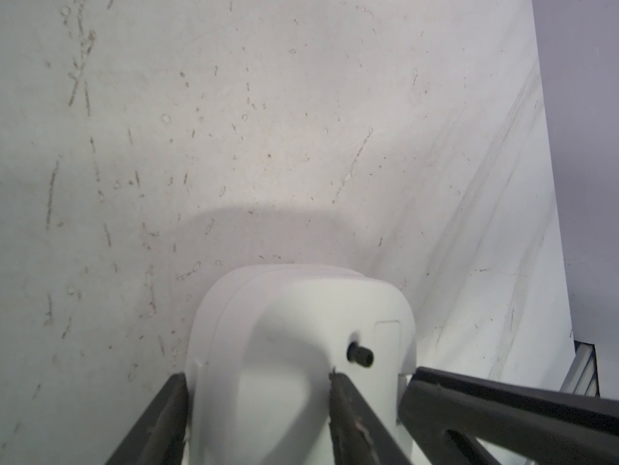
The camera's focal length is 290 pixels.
I want to know how far the spot at (305, 59) is from the camera. Give it in centimetres.
14.6
Depth comparison between the spot at (541, 10) and the spot at (507, 357): which is farther?
spot at (541, 10)
What depth does the camera see the spot at (227, 446) at? Give it in centimetres.
7.6
Quick one: the spot at (519, 335) or the spot at (415, 408), which is farther out from the camera?
spot at (519, 335)
Work out how far the spot at (78, 370) is from the camera's viewpoint. Give it in centimetres.
8.3
